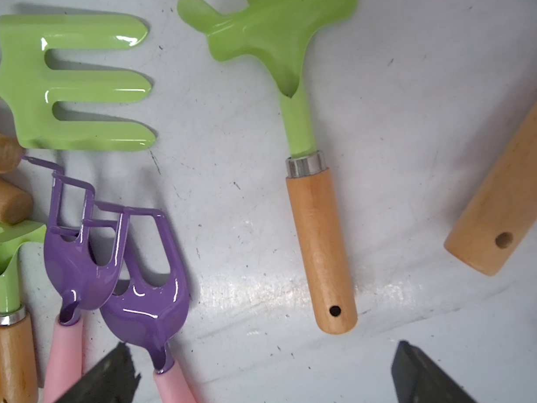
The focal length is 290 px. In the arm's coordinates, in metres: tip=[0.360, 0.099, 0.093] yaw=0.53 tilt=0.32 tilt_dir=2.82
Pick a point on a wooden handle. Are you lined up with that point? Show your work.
Wooden handle: at (319, 232)
Where the gripper would land: (297, 257)
Offset right in the picture ~ 0.012 m
Offset up in the picture ~ 0.023 m
Picture right, in the arm's axes = (cos(yaw), sin(yaw)) = (cos(0.53), sin(0.53)) = (0.863, 0.506)
Picture up, in the arm's axes = (-sin(yaw), cos(yaw)) = (-0.506, 0.863)
Move = offset right * picture right + offset up * picture up = 0.012 * (0.863, 0.506) + 0.023 * (-0.506, 0.863) = (-0.001, 0.026) m
Goal = tip + move = (0.360, 0.099) + (-0.001, 0.026) = (0.359, 0.125) m
Distance to move = sqrt((-0.001)**2 + 0.026**2) = 0.026 m
Lined up (within 0.02 m)? 0.026 >= 0.02, so no
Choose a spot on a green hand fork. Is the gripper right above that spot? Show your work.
Green hand fork: at (68, 82)
Where the gripper would land: (297, 257)
Offset right in the picture ~ -0.132 m
Offset up in the picture ~ 0.091 m
Picture right, in the arm's axes = (cos(yaw), sin(yaw)) = (cos(0.53), sin(0.53)) = (0.863, 0.506)
Picture up, in the arm's axes = (-sin(yaw), cos(yaw)) = (-0.506, 0.863)
Move = offset right * picture right + offset up * picture up = -0.132 * (0.863, 0.506) + 0.091 * (-0.506, 0.863) = (-0.160, 0.012) m
Goal = tip + move = (0.360, 0.099) + (-0.160, 0.012) = (0.200, 0.111) m
Distance to move = sqrt((-0.160)**2 + 0.012**2) = 0.160 m
Lined up (within 0.02 m)? 0.160 >= 0.02, so no
